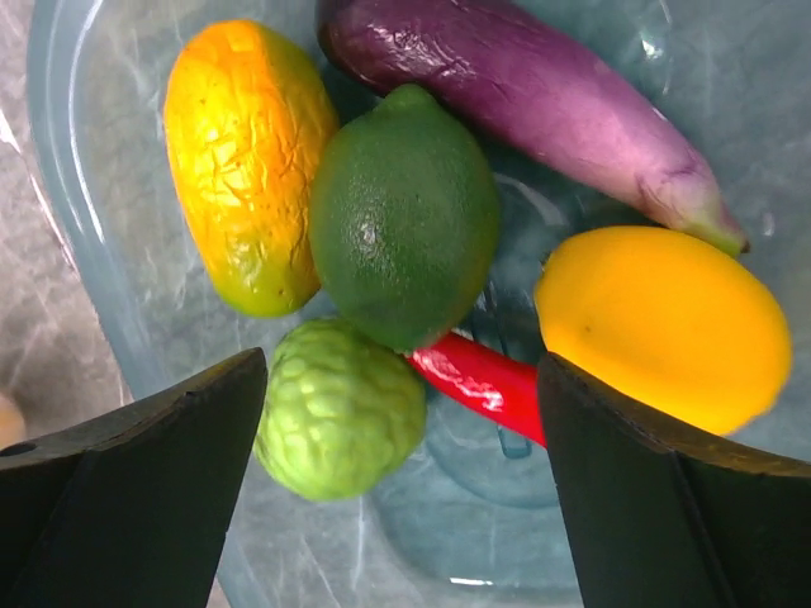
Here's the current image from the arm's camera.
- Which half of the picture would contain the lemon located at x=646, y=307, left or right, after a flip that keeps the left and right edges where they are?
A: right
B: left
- A
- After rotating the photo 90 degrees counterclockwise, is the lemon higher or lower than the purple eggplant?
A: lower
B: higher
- B
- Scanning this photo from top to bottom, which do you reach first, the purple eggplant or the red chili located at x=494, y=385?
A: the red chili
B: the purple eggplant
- B
